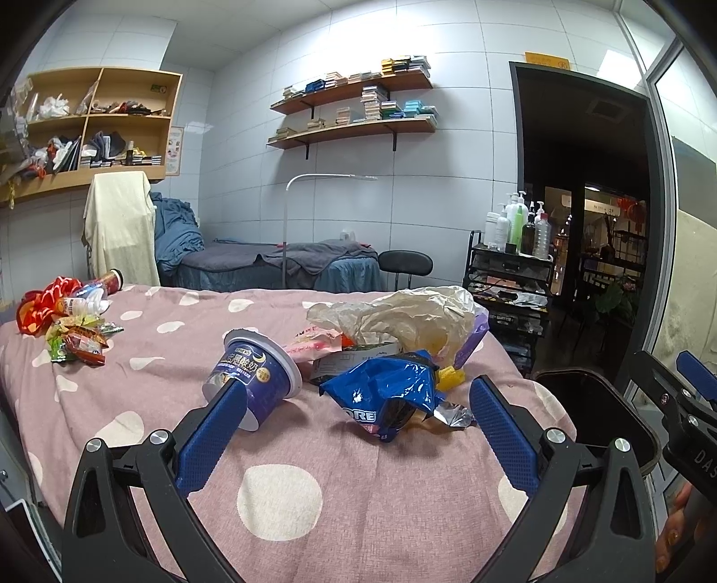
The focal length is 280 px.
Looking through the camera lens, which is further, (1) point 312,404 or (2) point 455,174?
(2) point 455,174

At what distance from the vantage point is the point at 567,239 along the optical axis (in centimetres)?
327.6

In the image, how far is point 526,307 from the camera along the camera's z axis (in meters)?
0.788

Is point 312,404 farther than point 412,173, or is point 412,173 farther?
point 412,173

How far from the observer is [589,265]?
9.902ft

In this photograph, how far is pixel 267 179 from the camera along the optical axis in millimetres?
2033

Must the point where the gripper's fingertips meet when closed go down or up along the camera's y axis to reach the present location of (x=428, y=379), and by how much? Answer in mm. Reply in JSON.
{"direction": "down", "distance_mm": 26}

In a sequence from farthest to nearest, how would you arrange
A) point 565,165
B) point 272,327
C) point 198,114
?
point 565,165, point 198,114, point 272,327

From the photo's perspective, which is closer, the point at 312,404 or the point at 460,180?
the point at 312,404

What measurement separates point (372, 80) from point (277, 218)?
126.6 centimetres

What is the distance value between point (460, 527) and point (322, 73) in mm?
2399

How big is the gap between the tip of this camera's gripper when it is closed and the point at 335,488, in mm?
106

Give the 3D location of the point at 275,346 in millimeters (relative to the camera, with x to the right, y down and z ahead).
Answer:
(-76, 41, 239)

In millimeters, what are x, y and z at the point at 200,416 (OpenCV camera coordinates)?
(-55, 40, 78)

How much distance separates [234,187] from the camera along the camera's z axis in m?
2.266

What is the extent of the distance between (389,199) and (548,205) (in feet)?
11.073

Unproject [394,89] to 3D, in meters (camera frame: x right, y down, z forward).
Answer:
(0.219, -1.327, 1.348)

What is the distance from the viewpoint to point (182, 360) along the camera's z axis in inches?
14.28

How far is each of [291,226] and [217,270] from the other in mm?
787

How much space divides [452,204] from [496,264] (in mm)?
611

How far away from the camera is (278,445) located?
20.8 centimetres

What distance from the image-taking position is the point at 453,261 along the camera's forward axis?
1.483m

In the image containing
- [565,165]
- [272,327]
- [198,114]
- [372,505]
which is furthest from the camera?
[565,165]

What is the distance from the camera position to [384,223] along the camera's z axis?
1.640 m

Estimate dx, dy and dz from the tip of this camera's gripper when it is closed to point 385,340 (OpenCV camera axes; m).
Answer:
(0.028, 0.008, 0.163)

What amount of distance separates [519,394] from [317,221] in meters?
1.812

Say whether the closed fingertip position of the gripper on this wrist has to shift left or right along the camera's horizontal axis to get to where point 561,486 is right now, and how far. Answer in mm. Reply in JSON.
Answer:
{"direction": "right", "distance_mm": 50}
